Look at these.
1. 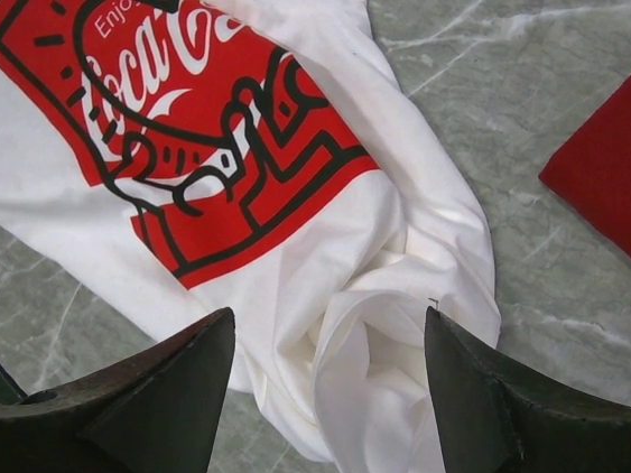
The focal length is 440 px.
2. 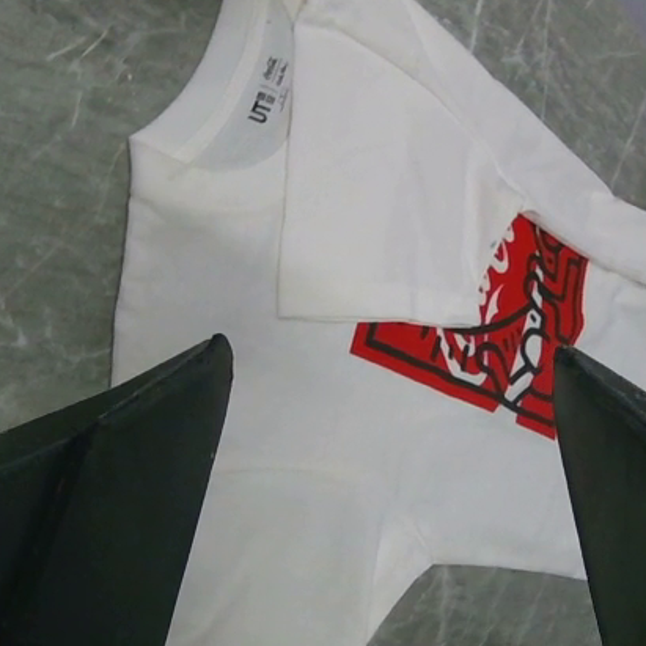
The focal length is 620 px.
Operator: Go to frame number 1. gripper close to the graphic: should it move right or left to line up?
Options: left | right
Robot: left
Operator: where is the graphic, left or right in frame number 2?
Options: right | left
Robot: right
